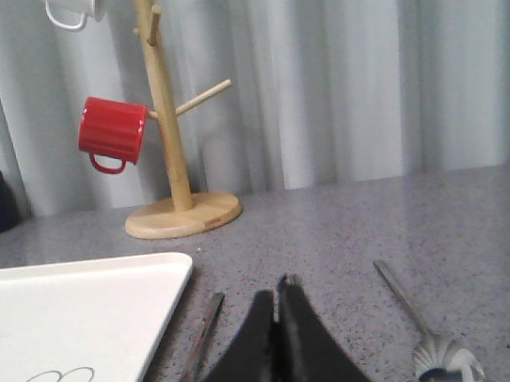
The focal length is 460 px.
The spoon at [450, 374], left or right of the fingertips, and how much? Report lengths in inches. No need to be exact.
My estimate is 4in to the right.
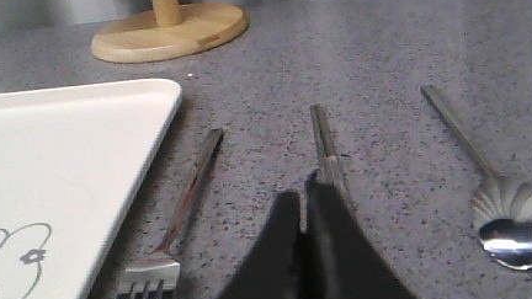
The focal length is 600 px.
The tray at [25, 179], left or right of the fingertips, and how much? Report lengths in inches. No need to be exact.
My estimate is 6in to the left.
